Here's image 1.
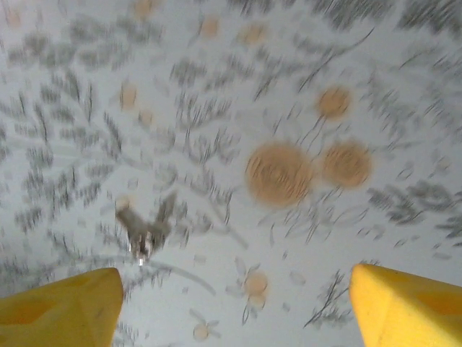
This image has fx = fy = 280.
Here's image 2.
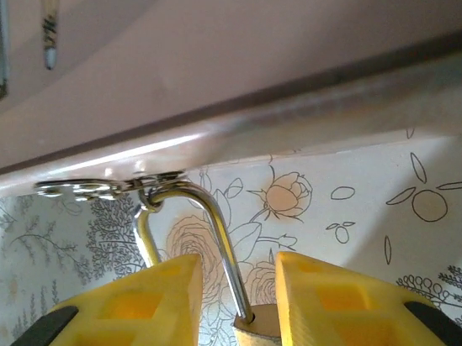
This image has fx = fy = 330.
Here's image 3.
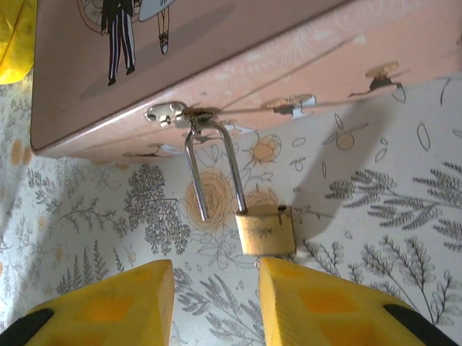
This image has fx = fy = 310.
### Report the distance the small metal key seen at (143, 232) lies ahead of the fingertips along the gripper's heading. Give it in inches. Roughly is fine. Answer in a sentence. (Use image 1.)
The small metal key seen at (143, 232) is 3 in ahead.

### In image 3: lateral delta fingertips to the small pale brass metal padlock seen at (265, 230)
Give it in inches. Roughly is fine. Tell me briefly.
Something like 1 in right.

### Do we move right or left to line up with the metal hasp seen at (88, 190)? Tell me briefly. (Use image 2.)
Going by the photo, left.

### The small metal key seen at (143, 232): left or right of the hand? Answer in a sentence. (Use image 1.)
It's left for the small metal key seen at (143, 232).

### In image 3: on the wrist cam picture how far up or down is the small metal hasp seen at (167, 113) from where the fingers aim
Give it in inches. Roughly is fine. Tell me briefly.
1 in up in the wrist view.

